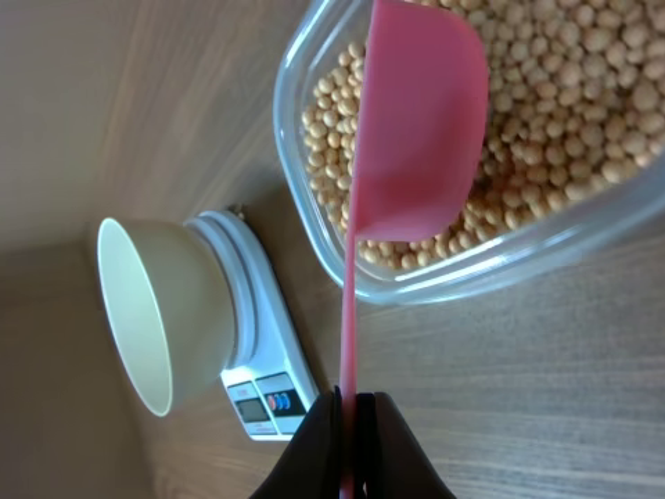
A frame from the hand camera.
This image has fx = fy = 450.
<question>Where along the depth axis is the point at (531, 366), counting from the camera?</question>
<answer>approximately 20.8cm</answer>
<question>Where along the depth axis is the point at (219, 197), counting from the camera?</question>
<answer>approximately 43.9cm</answer>
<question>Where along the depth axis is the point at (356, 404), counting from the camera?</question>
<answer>approximately 8.6cm</answer>
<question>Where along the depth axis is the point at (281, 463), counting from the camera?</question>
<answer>approximately 6.4cm</answer>
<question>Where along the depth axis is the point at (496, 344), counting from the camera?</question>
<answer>approximately 22.1cm</answer>
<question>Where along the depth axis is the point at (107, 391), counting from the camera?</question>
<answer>approximately 103.5cm</answer>
